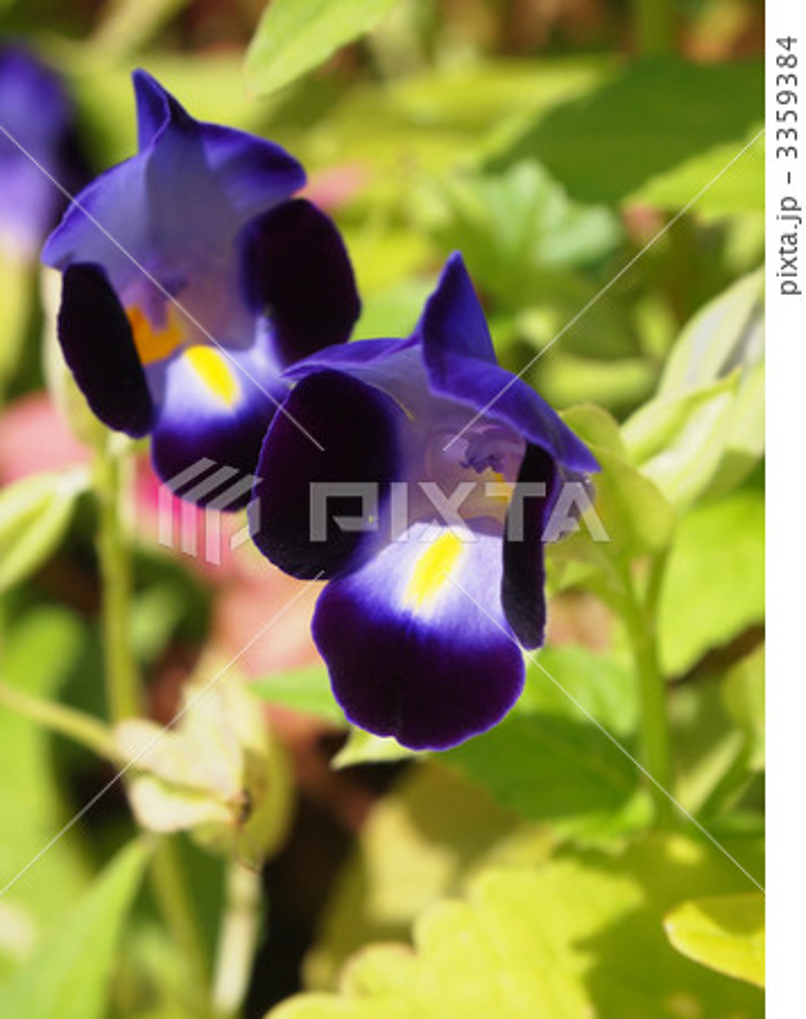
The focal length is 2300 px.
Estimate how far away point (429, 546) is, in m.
0.157
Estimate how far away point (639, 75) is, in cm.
21.3
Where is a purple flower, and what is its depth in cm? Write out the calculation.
Position in the image: (415, 564)
Edges: (424, 746), (447, 266)
Apparent span = √((447 − 424)² + (746 − 266)²) = 481 px
True span ≈ 3.2 cm
Distance from the camera = focal length × true span ÷ apparent span = 2300 × 3.2 ÷ 481 = 15.3 cm
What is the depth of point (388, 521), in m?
0.158
